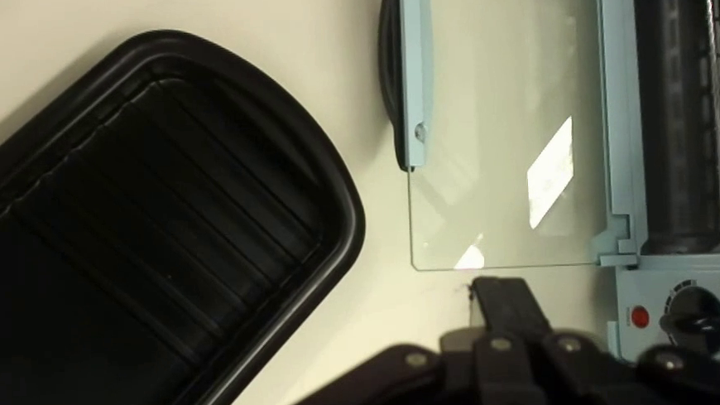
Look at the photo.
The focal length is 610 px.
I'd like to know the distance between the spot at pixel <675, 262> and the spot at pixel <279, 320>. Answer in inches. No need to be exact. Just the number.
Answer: 9
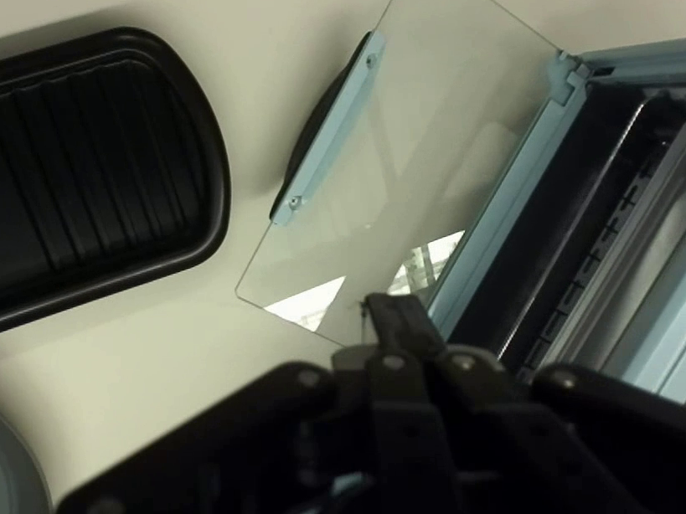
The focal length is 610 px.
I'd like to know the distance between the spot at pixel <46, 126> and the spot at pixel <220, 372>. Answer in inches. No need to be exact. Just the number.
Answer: 8
